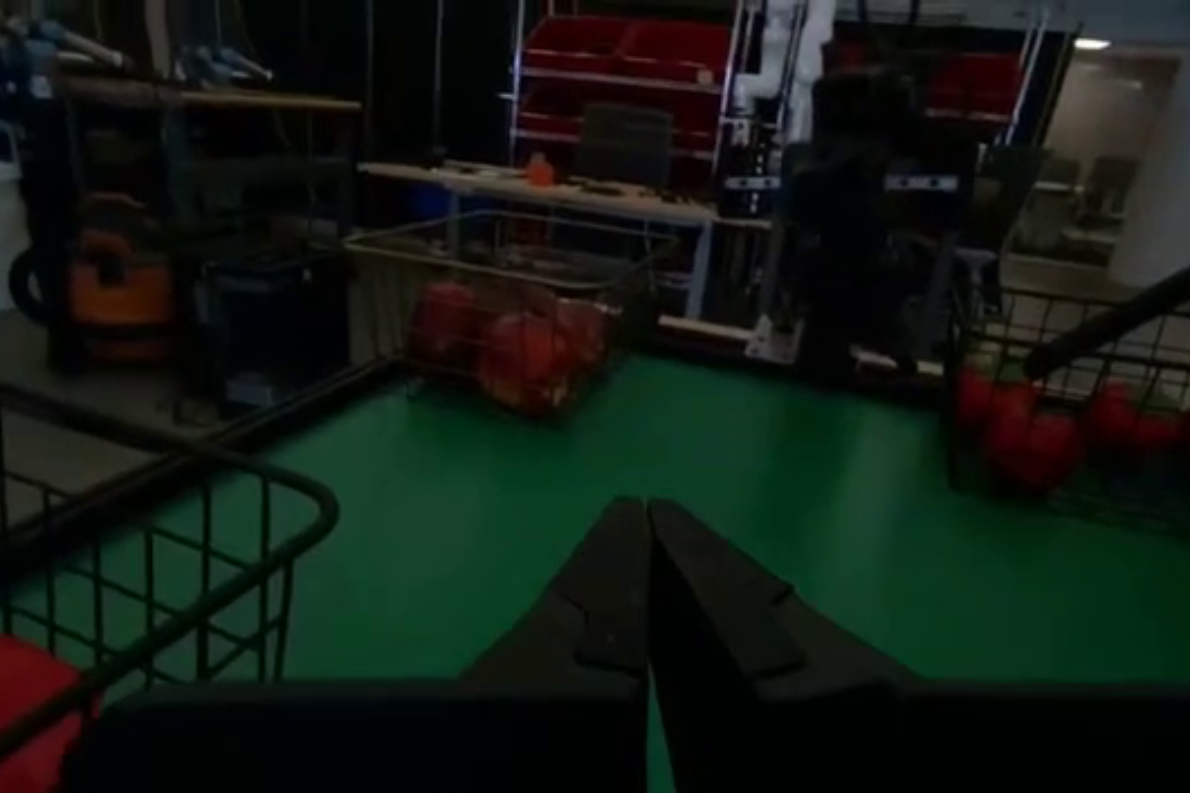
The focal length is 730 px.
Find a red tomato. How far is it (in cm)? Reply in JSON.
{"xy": [1036, 441], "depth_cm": 51.3}
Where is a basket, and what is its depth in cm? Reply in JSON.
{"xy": [1150, 484], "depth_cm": 57.0}
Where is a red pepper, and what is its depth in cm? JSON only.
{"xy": [1130, 418], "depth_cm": 57.8}
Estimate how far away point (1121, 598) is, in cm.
41.5
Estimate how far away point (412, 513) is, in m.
0.44
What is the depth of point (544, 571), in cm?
39.4
